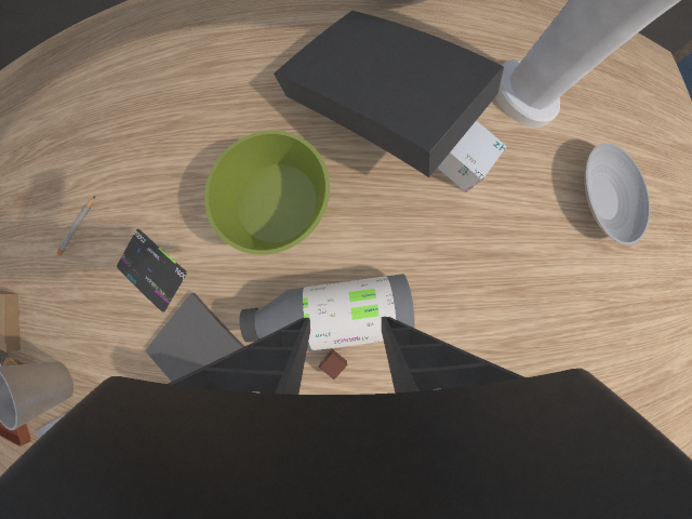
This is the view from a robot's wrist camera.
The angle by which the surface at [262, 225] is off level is 0°.
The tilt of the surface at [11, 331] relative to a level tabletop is 90°.
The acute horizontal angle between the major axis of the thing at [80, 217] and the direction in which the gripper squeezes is 47°.
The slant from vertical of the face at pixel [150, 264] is 90°.
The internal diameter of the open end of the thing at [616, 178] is 12.0 cm.
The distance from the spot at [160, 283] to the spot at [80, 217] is 15.3 cm.
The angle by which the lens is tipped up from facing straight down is 4°.
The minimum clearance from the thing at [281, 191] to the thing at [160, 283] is 7.4 cm.
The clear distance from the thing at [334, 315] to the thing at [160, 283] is 8.2 cm.
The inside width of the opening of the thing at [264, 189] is 10.3 cm.
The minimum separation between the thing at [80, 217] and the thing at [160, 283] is 8.4 cm.
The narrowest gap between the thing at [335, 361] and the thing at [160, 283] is 16.3 cm.
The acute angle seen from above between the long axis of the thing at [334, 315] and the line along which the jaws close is 7°.
